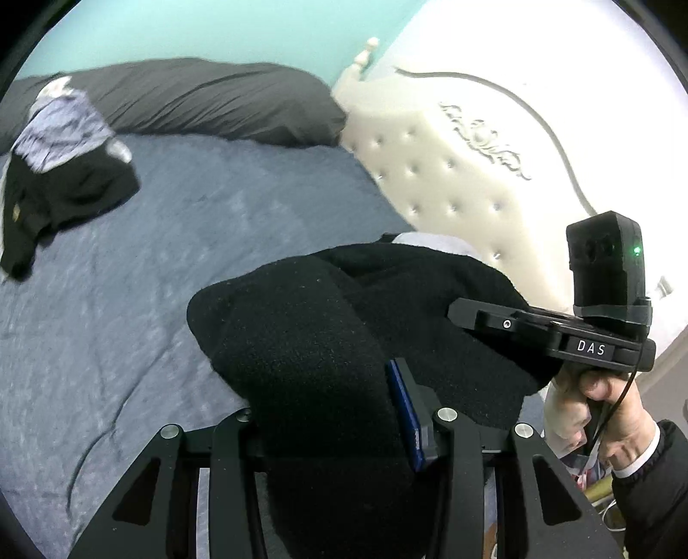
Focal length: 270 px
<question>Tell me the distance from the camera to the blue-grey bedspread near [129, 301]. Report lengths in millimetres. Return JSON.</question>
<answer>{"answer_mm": 272}</answer>
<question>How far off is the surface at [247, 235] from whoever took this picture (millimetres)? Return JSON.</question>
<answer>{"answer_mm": 468}</answer>
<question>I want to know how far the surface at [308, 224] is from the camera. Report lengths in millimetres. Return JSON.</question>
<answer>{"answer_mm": 590}</answer>
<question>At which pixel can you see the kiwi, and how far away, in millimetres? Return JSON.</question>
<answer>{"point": null, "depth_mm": null}</answer>
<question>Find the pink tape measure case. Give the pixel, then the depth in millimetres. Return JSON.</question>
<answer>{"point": null, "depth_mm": null}</answer>
